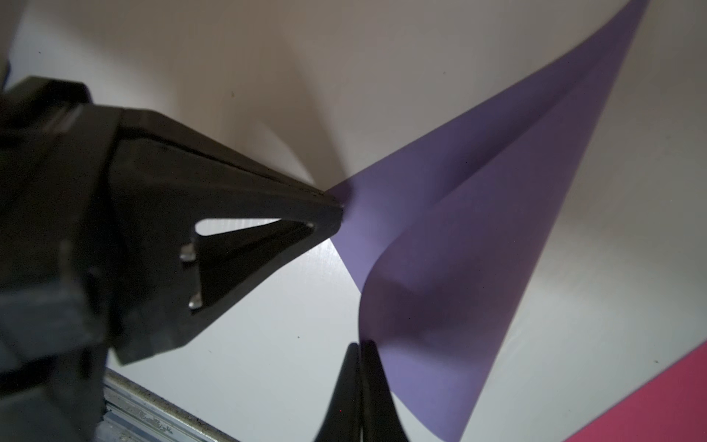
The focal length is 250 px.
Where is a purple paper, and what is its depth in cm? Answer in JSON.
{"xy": [413, 209], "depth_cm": 11.3}
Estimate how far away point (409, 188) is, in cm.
11.1
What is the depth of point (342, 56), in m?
0.104
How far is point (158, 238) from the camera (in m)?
0.066
